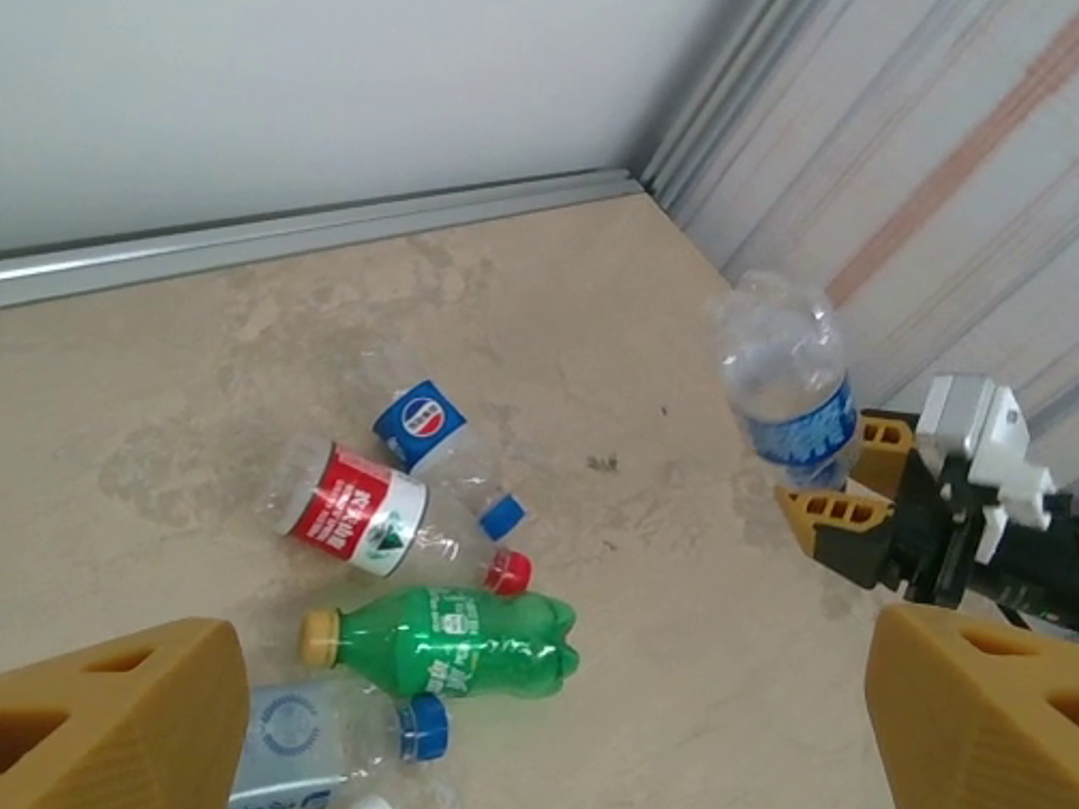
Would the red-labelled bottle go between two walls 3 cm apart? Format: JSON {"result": false}
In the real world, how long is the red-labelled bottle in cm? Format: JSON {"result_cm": 17.4}
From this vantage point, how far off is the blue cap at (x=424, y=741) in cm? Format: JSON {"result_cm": 43.9}
